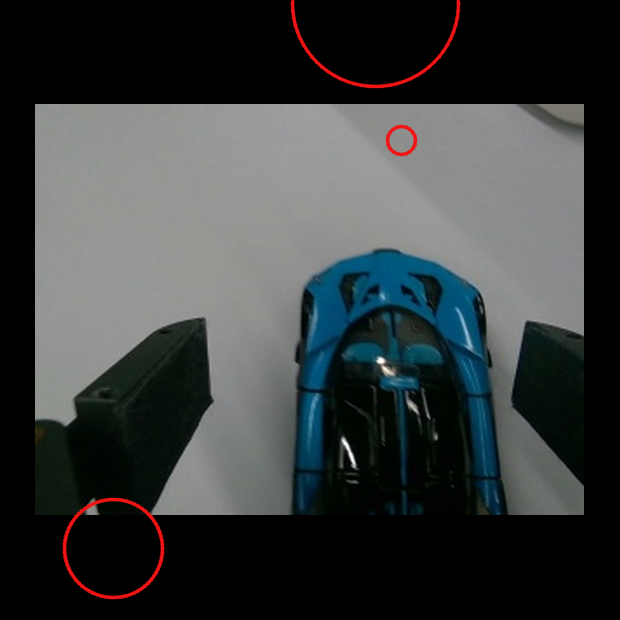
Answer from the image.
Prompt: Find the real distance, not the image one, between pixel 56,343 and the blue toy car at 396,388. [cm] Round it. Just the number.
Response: 14

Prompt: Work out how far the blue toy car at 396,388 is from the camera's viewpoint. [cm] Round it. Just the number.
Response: 12

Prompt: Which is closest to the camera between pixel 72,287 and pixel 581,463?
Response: pixel 581,463

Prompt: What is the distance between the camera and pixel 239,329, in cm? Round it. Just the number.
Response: 16

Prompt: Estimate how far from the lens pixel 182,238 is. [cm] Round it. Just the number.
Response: 19

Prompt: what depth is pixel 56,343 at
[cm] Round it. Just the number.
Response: 17

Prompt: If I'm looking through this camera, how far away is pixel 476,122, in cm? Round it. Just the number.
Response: 21

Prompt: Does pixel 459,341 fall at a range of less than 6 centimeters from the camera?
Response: no

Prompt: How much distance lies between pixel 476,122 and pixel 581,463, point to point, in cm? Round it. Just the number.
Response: 19

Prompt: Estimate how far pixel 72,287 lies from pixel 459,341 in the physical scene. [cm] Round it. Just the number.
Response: 17

